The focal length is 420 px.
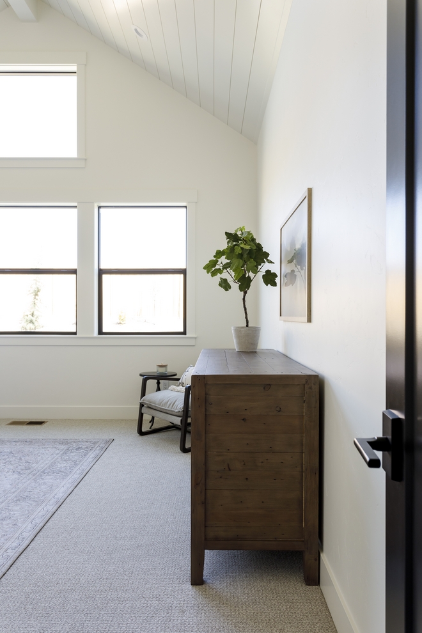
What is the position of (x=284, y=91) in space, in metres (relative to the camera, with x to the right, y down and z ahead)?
(0.45, -1.36, 2.55)

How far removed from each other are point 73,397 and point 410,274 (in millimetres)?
4296

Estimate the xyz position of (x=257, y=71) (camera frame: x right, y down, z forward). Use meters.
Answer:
(0.35, -1.80, 3.10)

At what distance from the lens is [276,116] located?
2912mm

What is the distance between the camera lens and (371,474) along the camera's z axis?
44.8 inches

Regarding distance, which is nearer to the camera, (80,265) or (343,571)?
(343,571)

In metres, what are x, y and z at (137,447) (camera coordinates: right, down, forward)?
(-0.62, 1.10, 3.57)

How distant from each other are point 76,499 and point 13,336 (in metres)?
2.47

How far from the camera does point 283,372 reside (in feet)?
5.86

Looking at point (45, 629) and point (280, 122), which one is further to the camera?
point (280, 122)

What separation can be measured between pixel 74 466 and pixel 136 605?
1.66 metres

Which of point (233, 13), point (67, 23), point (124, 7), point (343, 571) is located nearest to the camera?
point (343, 571)

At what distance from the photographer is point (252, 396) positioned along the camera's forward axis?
5.70 feet

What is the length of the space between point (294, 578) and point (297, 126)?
6.97 feet

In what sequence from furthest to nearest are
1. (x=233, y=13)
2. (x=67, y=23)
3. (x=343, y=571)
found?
(x=67, y=23) > (x=233, y=13) > (x=343, y=571)

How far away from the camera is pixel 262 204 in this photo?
393cm

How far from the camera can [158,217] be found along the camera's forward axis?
4.54 meters

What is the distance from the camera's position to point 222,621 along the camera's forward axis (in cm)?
153

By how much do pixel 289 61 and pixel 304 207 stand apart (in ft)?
3.36

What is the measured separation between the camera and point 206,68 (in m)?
3.58

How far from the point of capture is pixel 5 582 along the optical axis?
1749 mm

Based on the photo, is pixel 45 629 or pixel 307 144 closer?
pixel 45 629

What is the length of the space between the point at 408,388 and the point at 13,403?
457 centimetres
